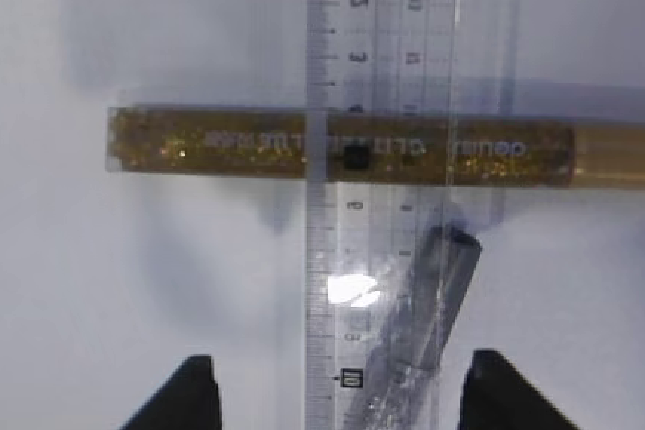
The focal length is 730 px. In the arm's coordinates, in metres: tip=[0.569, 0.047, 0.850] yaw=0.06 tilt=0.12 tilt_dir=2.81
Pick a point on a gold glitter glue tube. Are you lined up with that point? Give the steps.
Gold glitter glue tube: at (463, 151)
Spot straight below the gripper: (352, 271)
Error right in the picture ≈ 0.023 m
Error up in the picture ≈ 0.027 m
Picture right, in the arm's axes = (cos(yaw), sin(yaw)) = (cos(0.06), sin(0.06)) = (0.998, 0.060)
Picture up, in the arm's axes = (-sin(yaw), cos(yaw)) = (-0.060, 0.998)
Move = error right × picture right + error up × picture up = 0.023 × (0.998, 0.060) + 0.027 × (-0.060, 0.998) = (0.021, 0.028) m
Goal = tip + move = (0.569, 0.047) + (0.021, 0.028) = (0.590, 0.075) m
Length of the move = √(0.021² + 0.028²) = 0.035 m
Lined up (within 0.02 m)? 0.035 ≥ 0.02, so no
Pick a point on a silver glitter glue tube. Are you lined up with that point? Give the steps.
Silver glitter glue tube: at (407, 356)
Spot straight below the gripper: (352, 271)
Error right in the picture ≈ 0.013 m
Error up in the picture ≈ -0.020 m
Picture right, in the arm's axes = (cos(yaw), sin(yaw)) = (cos(0.06), sin(0.06)) = (0.998, 0.060)
Picture up, in the arm's axes = (-sin(yaw), cos(yaw)) = (-0.060, 0.998)
Move = error right × picture right + error up × picture up = 0.013 × (0.998, 0.060) + (-0.020) × (-0.060, 0.998) = (0.014, -0.019) m
Goal = tip + move = (0.569, 0.047) + (0.014, -0.019) = (0.583, 0.028) m
Length of the move = √(0.014² + (-0.019)²) = 0.024 m
Lined up (within 0.02 m)? 0.024 ≥ 0.02, so no
